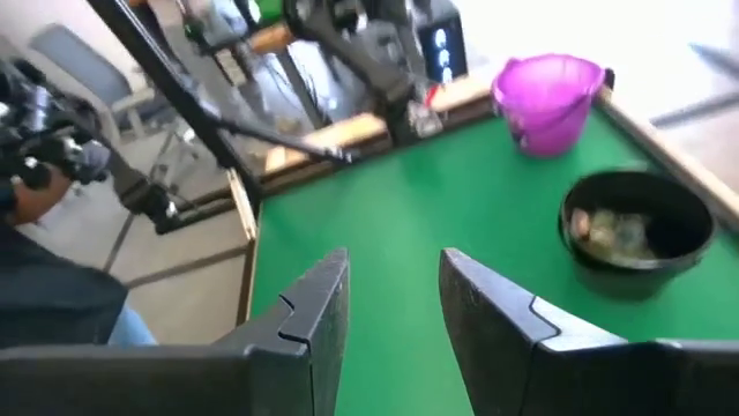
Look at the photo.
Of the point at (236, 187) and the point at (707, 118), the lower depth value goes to the point at (236, 187).
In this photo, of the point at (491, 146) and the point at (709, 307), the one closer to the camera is the point at (709, 307).
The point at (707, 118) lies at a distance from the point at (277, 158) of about 70.7 inches.
